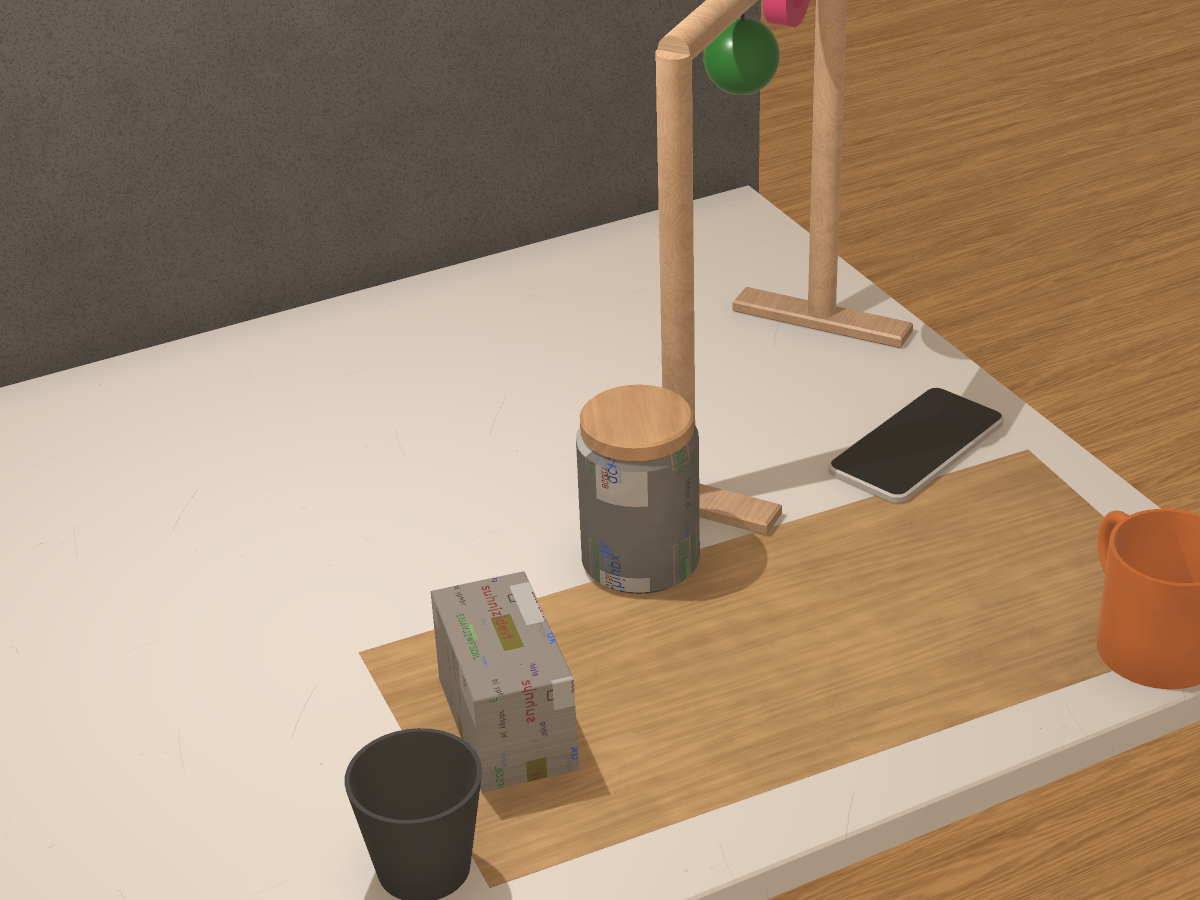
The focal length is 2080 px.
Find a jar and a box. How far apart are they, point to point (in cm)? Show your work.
Jar: at (638, 488), depth: about 147.9 cm
Box: at (505, 680), depth: about 134.1 cm
Gap across the image: about 15.0 cm
Depth gap = 147.9 - 134.1 = 13.8 cm
Total distance = sqrt(gap across the image^2 + depth gap^2) = sqrt(15.0^2 + 13.8^2) = 20.4 cm
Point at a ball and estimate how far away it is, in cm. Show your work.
Location: (742, 57)
Edge pixels: (716, 84), (772, 33)
Apparent size = sqrt((772 - 716)^2 + (84 - 33)^2) = 76 px
Actual size: about 5.5 cm
Distance = focal length * actual size / apparent size = 2080 * 5.5 / 76 = 150.5 cm
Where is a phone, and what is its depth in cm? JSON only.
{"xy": [915, 445], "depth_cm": 167.4}
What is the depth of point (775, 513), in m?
1.600
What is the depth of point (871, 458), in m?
1.661
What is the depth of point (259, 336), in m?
1.866
